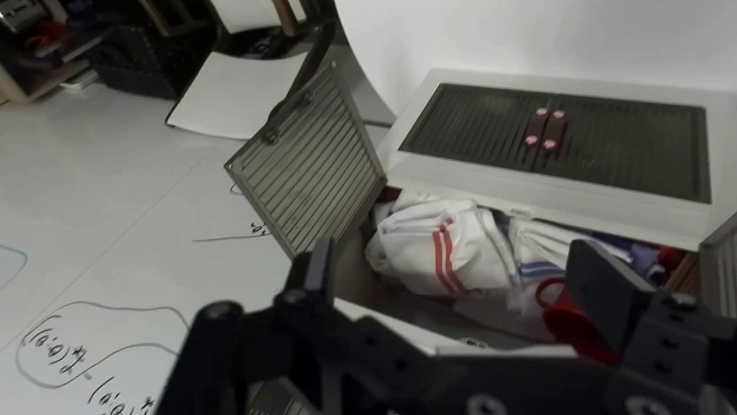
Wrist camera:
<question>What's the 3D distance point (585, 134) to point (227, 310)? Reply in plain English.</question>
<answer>~59.1 centimeters</answer>
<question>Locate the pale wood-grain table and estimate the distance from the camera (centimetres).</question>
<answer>The camera can't see the pale wood-grain table from here.</answer>
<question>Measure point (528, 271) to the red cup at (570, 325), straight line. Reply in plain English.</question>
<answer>Around 8.4 centimeters, point to point.</answer>
